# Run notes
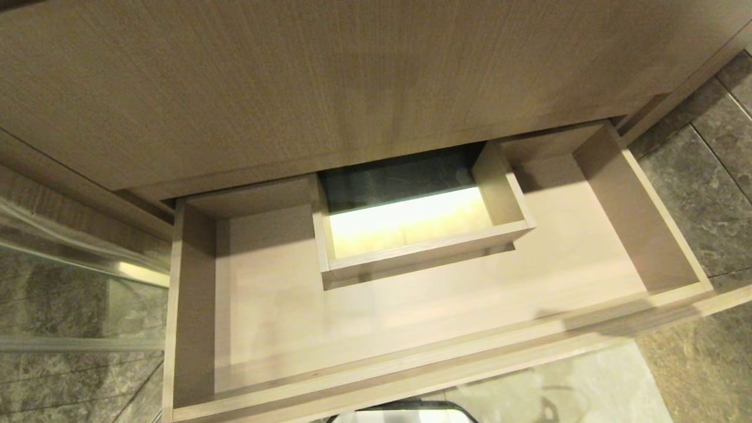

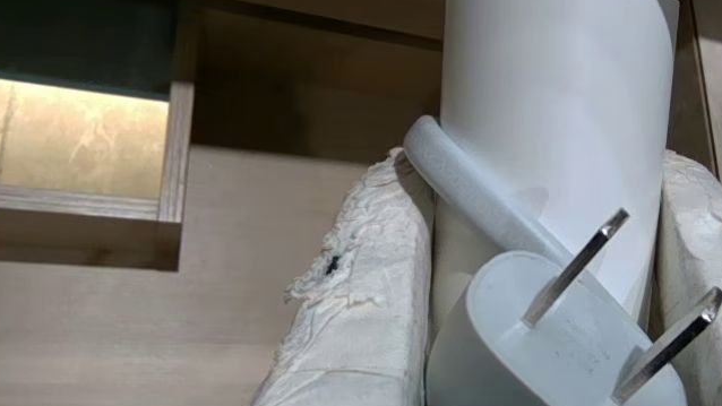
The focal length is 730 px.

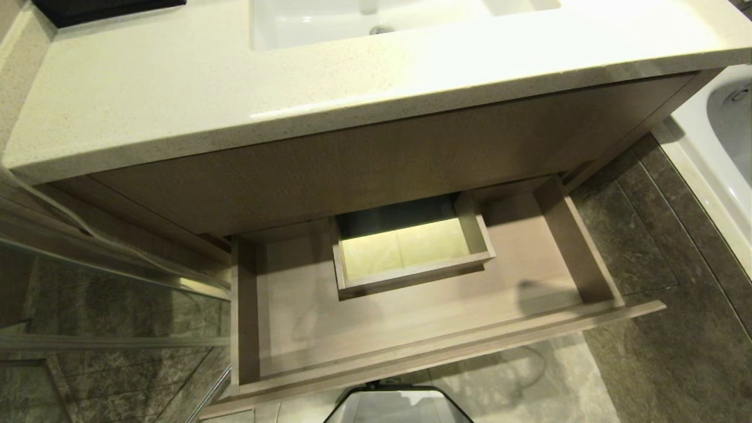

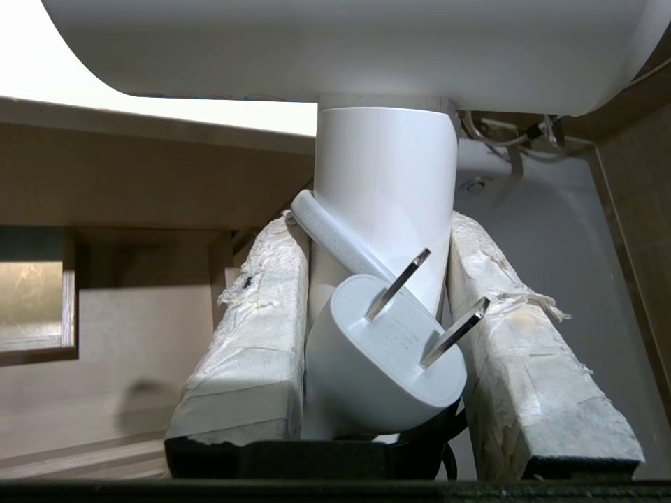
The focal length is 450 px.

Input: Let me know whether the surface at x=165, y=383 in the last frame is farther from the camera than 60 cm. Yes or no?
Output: yes
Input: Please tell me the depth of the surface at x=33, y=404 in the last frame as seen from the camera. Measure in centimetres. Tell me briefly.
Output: I'd say 76.9 cm.
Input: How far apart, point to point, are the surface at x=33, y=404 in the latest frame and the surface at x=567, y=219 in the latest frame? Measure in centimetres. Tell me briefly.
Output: It comes to 129.0 cm.
